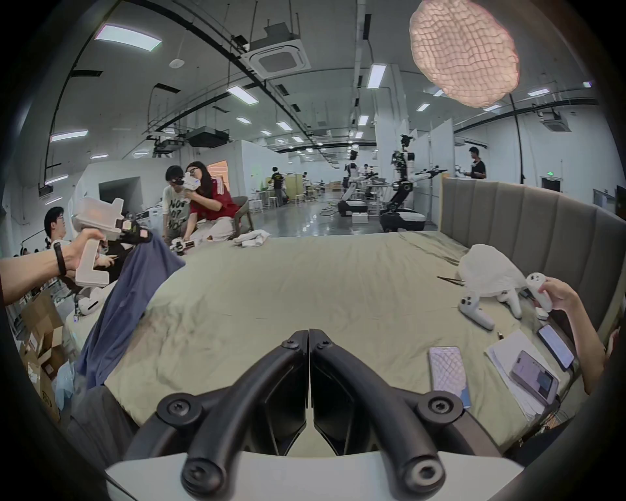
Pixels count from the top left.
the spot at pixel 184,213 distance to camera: 1.727 metres.
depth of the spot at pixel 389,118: 4.685 metres.
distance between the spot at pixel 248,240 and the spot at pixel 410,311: 0.970 metres.
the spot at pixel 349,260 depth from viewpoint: 0.767 metres.
